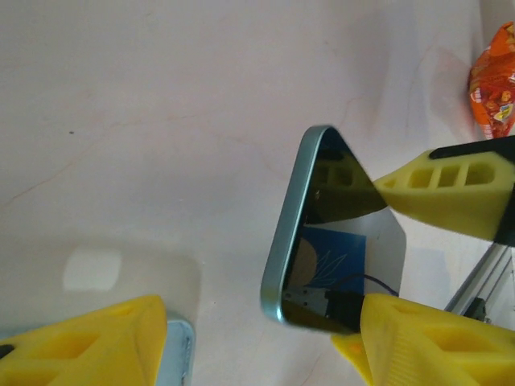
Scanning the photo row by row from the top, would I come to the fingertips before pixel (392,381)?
yes
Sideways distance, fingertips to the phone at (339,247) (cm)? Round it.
3 cm right
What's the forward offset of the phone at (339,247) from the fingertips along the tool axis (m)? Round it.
0.04 m
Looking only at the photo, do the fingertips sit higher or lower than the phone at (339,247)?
lower
